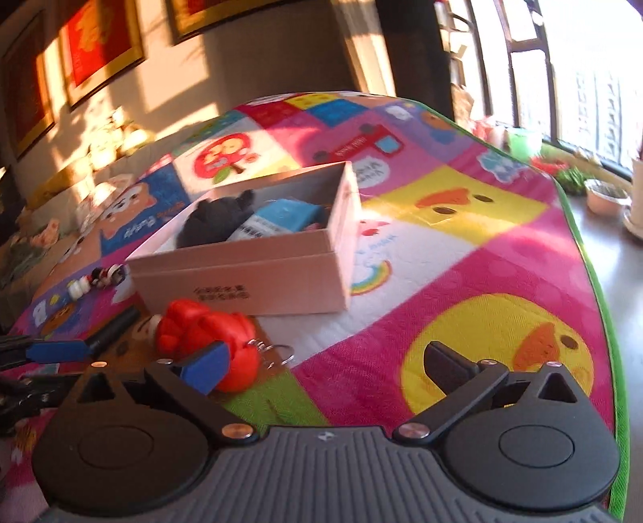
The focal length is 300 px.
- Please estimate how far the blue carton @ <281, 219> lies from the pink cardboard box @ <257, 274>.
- Looks like 3.1 in.
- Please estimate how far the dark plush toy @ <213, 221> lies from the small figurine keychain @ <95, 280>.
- Looks like 9.8 in.
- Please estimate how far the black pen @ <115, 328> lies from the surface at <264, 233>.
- Looks like 7.3 in.
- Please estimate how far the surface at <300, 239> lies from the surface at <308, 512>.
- Looks like 6.8 in.
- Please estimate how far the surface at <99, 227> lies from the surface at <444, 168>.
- Looks like 25.5 in.
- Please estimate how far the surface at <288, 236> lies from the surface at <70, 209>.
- Looks like 76.8 in.
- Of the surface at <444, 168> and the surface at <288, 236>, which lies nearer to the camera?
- Pretty sure it's the surface at <288, 236>.
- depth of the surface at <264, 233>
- I'd say 10.4 in.
